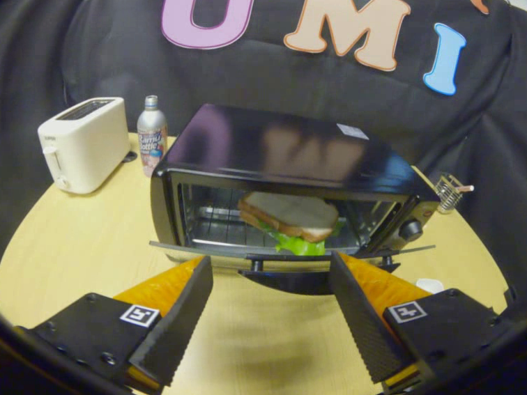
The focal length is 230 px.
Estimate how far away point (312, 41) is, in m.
0.51
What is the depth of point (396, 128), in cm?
68.4
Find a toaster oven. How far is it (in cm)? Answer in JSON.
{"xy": [245, 151], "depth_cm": 22.7}
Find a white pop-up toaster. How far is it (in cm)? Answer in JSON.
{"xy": [84, 141], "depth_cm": 29.0}
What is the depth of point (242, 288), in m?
0.27
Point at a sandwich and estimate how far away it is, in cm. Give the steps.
Position in the image: (295, 217)
Edge pixels: (242, 220), (338, 228)
Apparent span = sqrt((338 - 242)^2 + (228 - 220)^2) = 96 px
Real span ≈ 11.8 cm
Distance from the camera = focal length * real span / apparent span = 230 * 11.8 / 96 = 28.3 cm
